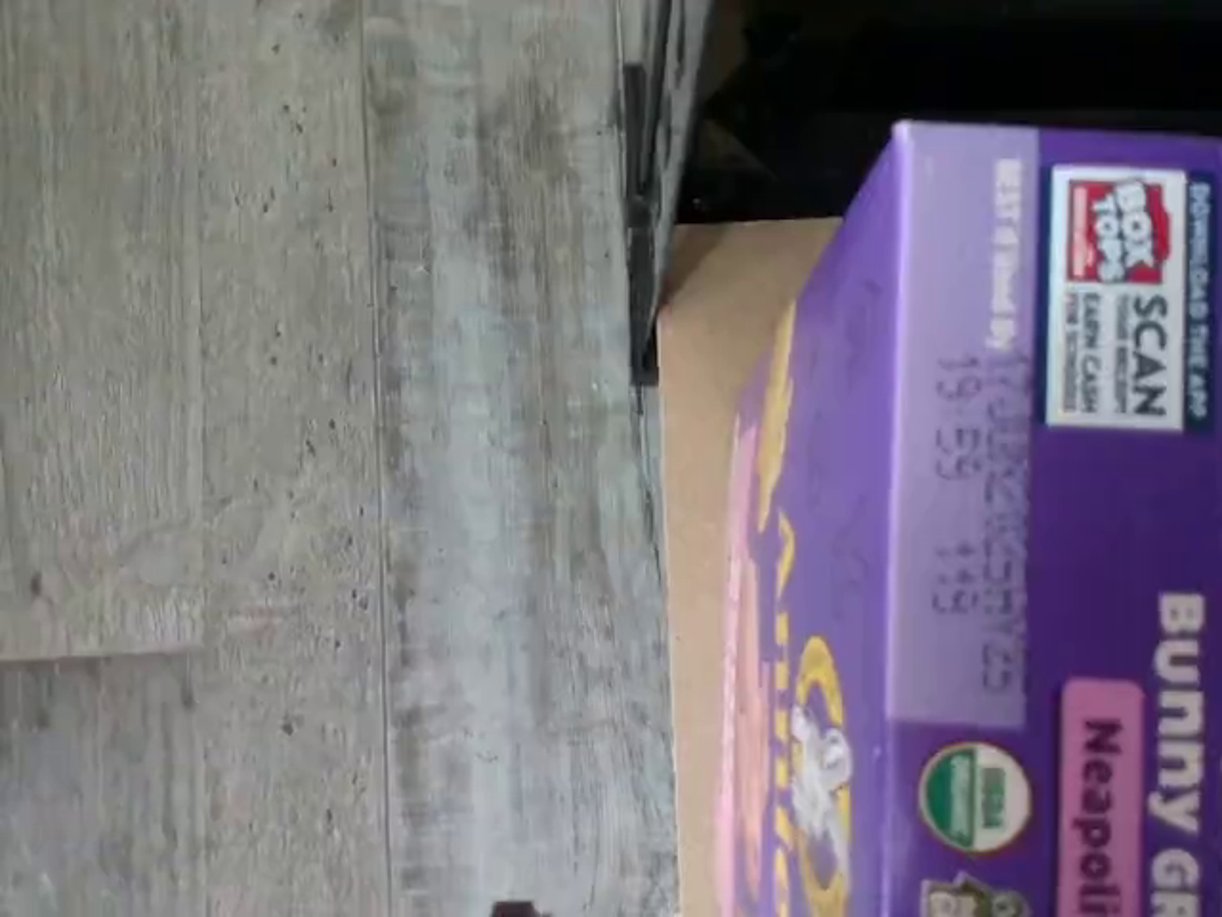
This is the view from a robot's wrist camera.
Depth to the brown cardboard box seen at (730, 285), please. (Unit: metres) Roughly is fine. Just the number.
0.31
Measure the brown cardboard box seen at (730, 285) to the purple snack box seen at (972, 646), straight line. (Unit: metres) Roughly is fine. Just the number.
0.22
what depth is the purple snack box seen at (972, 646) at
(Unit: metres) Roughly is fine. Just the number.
0.11
